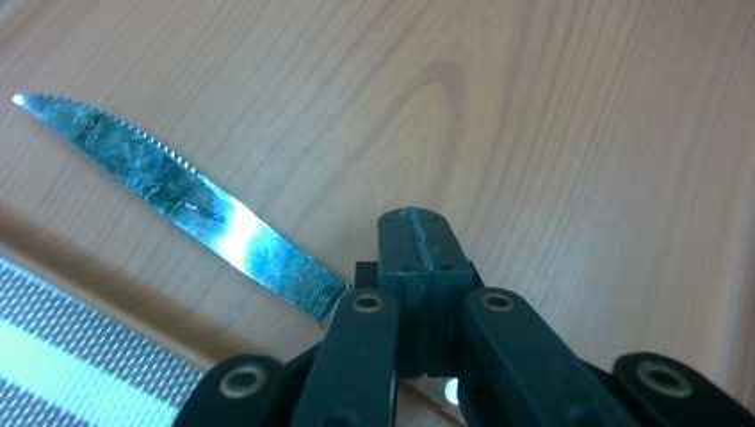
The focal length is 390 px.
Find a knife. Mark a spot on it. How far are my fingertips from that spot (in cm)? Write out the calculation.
Where the fingertips would meet: pixel (410, 239), depth ≈ 11.4 cm
Knife: pixel (145, 164), depth ≈ 11.6 cm
Forward = object depth − fingertip depth = 11.6 − 11.4 = 0.2 cm
Right of the fingertips ≈ -8.0 cm
Down from the fingertips ≈ -2.2 cm
Total distance = √(forward² + right² + down²) = √(0.2² + (-8.0)² + (-2.2)²) = 8.3 cm
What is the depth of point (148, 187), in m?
0.114
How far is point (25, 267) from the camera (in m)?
0.103
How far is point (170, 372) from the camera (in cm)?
10.3
